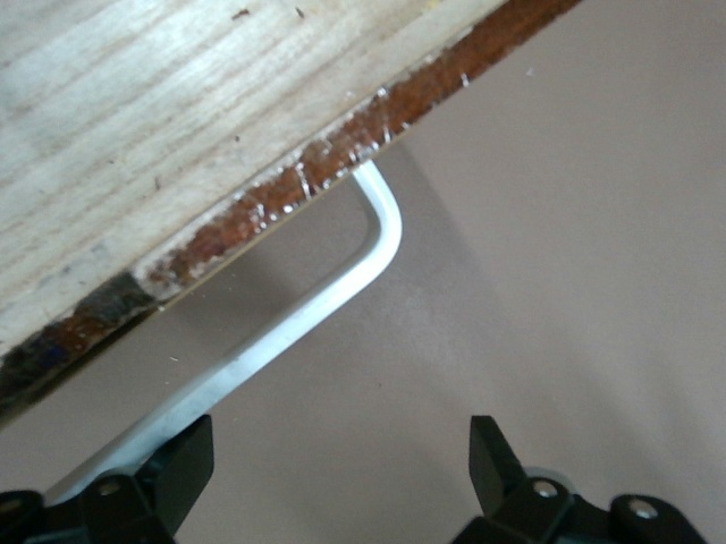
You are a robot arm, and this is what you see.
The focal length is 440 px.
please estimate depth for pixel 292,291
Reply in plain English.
The camera sees pixel 292,291 at a depth of 26.8cm.

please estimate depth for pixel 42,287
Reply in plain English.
The camera sees pixel 42,287 at a depth of 12.1cm.

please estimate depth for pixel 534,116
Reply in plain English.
The camera sees pixel 534,116 at a depth of 30.0cm.

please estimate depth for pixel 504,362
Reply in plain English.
The camera sees pixel 504,362 at a depth of 31.1cm.

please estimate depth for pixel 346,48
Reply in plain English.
The camera sees pixel 346,48 at a depth of 14.7cm.

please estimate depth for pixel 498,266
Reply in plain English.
The camera sees pixel 498,266 at a depth of 30.3cm.

